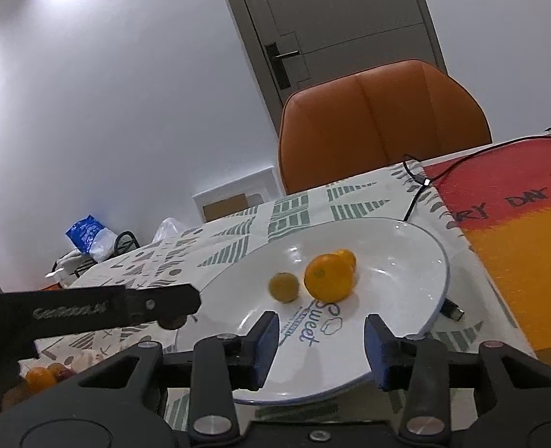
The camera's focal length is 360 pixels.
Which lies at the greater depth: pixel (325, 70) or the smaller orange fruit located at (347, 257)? Pixel (325, 70).
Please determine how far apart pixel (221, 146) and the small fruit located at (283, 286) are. Approx. 162.5 centimetres.
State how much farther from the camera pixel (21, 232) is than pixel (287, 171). Approx. 143.5 centimetres.
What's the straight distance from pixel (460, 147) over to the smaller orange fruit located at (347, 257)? Approx. 59.7 centimetres.
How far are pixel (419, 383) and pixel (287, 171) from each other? Approx. 71.1 centimetres.
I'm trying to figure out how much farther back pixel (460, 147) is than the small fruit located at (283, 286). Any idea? Approx. 43.0 centimetres.
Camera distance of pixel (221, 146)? Approx. 183.5 centimetres.
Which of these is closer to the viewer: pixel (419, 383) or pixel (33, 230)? Pixel (419, 383).
